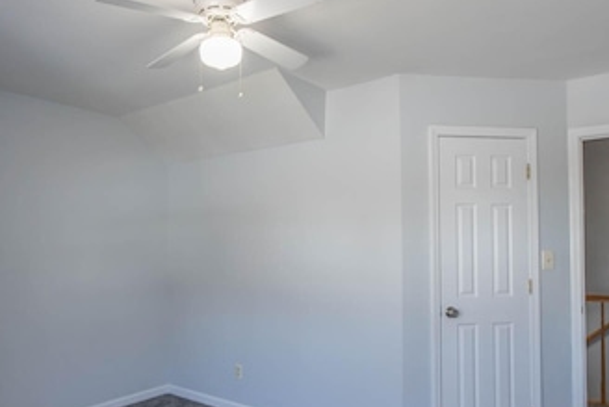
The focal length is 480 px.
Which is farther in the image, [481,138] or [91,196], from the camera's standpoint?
[91,196]

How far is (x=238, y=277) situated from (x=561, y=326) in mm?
2259

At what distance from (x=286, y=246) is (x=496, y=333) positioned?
1508mm

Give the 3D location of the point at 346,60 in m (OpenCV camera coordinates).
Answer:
(0.22, -0.77, 2.83)

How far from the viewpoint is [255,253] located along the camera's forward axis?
145 inches

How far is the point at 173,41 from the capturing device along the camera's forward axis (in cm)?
254

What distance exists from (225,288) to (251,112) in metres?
1.41

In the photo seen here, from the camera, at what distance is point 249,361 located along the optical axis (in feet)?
11.9

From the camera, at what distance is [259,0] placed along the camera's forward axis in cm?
176

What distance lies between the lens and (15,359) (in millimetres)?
3117

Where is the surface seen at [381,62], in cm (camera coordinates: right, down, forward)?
(42, -77, 287)

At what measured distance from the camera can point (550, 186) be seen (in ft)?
10.1

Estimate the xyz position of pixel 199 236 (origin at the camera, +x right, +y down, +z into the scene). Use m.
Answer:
(-0.90, 0.30, 4.05)

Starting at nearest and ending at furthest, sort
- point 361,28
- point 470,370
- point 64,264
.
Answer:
point 361,28 → point 470,370 → point 64,264

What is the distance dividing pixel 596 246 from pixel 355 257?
116 inches

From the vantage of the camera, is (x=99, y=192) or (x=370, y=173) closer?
(x=370, y=173)

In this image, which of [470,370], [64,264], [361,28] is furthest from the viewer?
[64,264]

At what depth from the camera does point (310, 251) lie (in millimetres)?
3383

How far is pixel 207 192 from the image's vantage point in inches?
159

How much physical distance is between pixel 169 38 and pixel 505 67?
188 centimetres

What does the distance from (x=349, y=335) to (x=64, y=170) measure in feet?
7.86

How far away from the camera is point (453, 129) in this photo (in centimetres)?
305
